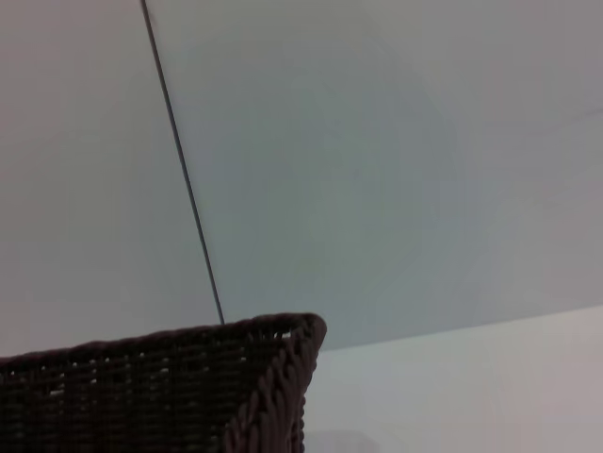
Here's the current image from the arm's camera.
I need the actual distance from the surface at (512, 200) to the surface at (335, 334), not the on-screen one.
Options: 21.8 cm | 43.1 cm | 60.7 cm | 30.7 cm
21.8 cm
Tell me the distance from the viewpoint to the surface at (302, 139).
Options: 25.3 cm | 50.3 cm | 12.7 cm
50.3 cm
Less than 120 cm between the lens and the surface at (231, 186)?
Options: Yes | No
Yes
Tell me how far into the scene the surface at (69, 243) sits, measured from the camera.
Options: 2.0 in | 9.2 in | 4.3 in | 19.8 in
19.8 in
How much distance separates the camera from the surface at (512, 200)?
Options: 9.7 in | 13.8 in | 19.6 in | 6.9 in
19.6 in
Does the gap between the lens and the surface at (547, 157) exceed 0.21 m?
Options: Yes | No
Yes
